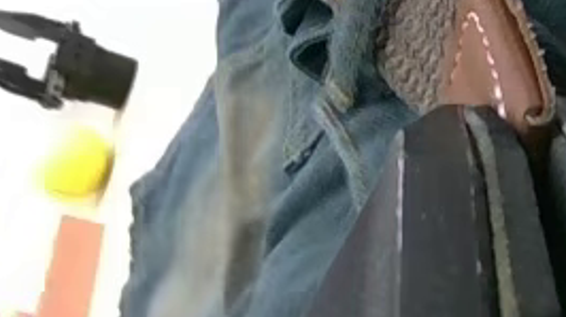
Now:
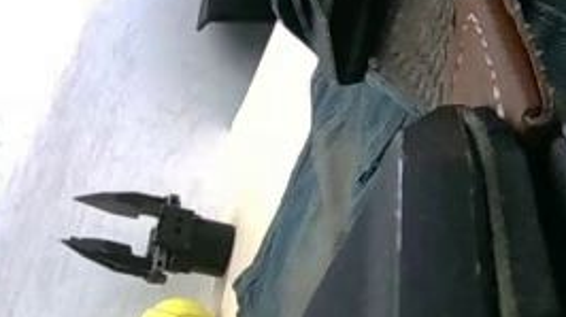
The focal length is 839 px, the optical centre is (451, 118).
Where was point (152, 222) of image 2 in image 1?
[51, 46]
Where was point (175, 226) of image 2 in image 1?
[75, 52]
